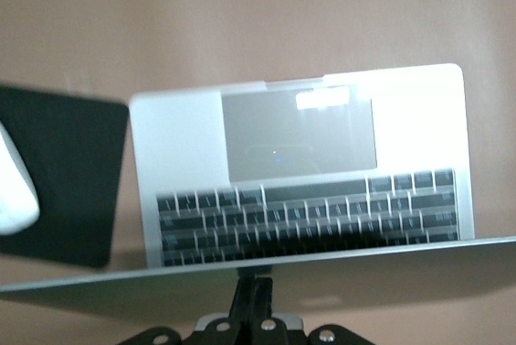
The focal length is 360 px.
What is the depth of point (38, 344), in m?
0.337
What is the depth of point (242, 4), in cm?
32.6
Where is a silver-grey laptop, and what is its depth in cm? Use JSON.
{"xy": [332, 165], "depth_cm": 32.3}
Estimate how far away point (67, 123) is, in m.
0.330
